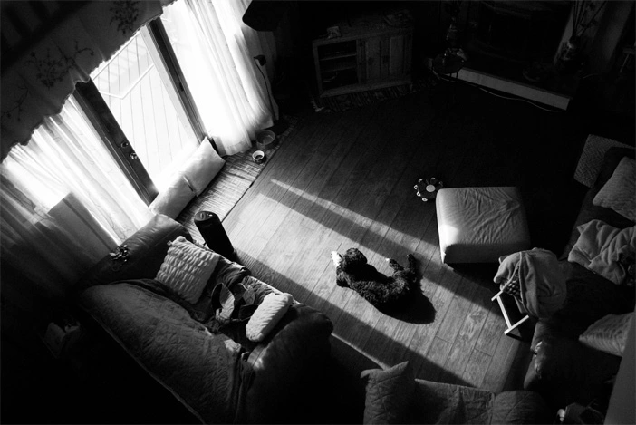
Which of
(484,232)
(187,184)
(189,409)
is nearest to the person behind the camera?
(189,409)

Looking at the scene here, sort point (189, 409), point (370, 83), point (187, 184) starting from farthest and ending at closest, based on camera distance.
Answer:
point (370, 83) → point (187, 184) → point (189, 409)

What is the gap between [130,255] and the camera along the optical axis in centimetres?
309

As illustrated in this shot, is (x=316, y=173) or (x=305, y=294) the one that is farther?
(x=316, y=173)

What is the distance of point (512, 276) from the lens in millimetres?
2746

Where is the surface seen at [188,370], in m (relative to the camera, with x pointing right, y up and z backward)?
(-0.70, -0.86, -2.52)

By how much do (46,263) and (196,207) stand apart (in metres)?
1.37

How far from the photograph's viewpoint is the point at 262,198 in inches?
158

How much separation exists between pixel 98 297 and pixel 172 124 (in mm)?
2259

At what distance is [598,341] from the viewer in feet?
8.28

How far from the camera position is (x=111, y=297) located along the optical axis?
9.15 feet

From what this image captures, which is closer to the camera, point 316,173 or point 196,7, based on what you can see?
point 196,7

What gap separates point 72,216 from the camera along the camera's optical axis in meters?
2.92

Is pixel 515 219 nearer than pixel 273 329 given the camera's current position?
No

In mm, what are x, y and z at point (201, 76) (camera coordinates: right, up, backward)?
(-950, 1109, -3783)

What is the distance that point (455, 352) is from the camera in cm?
306

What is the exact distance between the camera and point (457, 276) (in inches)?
134

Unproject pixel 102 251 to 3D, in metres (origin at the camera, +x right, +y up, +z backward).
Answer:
(-1.49, -0.27, -3.21)

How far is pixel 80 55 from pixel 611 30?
3918 millimetres

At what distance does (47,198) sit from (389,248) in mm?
2352

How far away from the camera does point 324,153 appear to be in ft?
14.0

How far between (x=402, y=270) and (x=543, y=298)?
100 centimetres

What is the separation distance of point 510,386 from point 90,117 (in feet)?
10.4
